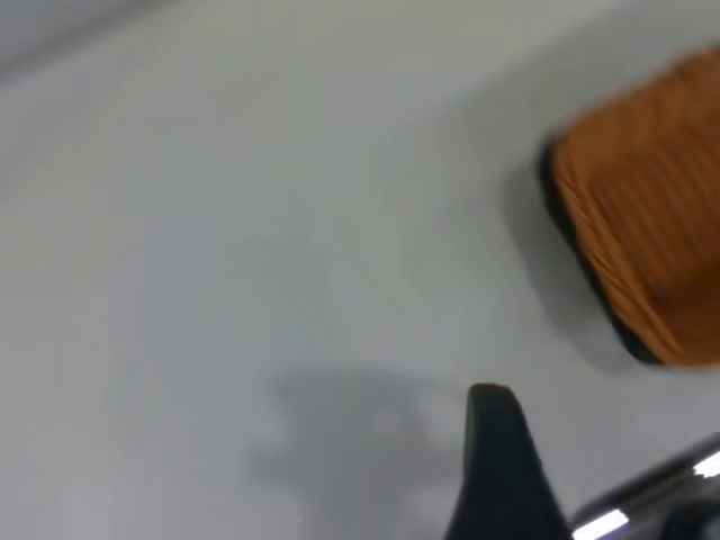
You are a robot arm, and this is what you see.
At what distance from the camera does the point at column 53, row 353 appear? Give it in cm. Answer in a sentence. The point at column 53, row 353 sits 59.0 centimeters from the camera.
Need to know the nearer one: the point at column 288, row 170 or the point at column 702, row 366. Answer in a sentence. Of the two, the point at column 288, row 170 and the point at column 702, row 366, the one nearest the camera is the point at column 702, row 366.
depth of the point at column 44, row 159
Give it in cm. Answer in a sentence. The distance from the camera to the point at column 44, row 159 comes out to 61.7 centimeters.
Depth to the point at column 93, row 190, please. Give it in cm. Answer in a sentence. The point at column 93, row 190 sits 61.1 centimeters from the camera.
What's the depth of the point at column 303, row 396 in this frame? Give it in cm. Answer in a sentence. The camera is separated from the point at column 303, row 396 by 57.6 centimeters.
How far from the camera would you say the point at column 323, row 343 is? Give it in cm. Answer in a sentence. The distance from the camera to the point at column 323, row 343 is 58.2 centimeters.
